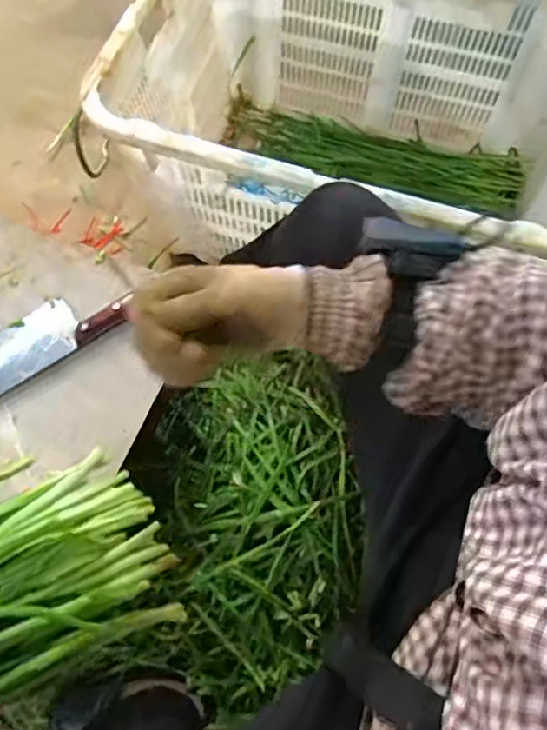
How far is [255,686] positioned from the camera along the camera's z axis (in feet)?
2.327

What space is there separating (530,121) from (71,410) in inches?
34.57

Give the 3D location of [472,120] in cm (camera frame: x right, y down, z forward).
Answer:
(35.9, -44.2, 104.8)

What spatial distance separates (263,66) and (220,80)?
85mm

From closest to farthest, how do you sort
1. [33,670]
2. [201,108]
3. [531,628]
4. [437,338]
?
1. [531,628]
2. [33,670]
3. [437,338]
4. [201,108]

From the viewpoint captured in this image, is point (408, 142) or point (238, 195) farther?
point (408, 142)

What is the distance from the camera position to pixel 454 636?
0.392 m

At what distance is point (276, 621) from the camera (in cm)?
70.3

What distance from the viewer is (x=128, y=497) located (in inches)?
13.90

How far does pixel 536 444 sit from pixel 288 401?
1.471 feet

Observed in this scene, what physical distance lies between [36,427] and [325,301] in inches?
14.96

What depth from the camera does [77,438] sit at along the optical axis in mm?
627

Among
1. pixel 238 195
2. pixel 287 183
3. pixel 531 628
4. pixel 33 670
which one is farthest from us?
pixel 238 195

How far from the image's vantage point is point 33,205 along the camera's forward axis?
1.096 m

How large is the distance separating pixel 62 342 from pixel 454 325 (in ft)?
1.436

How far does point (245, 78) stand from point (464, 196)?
472 millimetres

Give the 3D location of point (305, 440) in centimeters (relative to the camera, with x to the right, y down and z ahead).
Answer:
(3.7, 8.8, 70.8)

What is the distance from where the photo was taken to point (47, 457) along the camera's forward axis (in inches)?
24.40

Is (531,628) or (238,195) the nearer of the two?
(531,628)

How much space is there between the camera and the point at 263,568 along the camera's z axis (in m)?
0.699

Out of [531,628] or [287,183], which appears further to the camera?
[287,183]

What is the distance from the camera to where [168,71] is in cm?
89.5

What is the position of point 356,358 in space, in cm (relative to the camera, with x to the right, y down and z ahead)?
(5.7, -0.5, 41.2)
